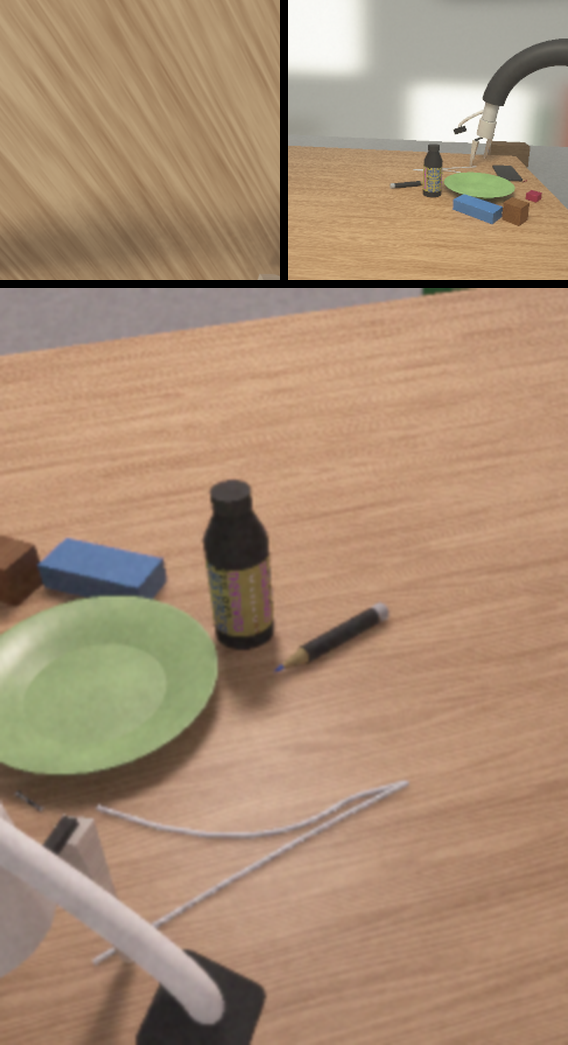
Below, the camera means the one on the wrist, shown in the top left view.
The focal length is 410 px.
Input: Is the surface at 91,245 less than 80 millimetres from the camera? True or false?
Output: false
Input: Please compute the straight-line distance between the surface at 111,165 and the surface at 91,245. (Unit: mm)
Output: Straight line: 27 millimetres.
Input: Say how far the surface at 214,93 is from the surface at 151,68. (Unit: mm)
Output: Roughly 18 millimetres.
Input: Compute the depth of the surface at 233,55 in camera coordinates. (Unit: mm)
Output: Looks like 105 millimetres.
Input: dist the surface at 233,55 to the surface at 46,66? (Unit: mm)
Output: My estimate is 46 millimetres.
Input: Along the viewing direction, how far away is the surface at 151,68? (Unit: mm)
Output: 103 millimetres from the camera.
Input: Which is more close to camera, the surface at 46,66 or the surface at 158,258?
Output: That would be the surface at 46,66.
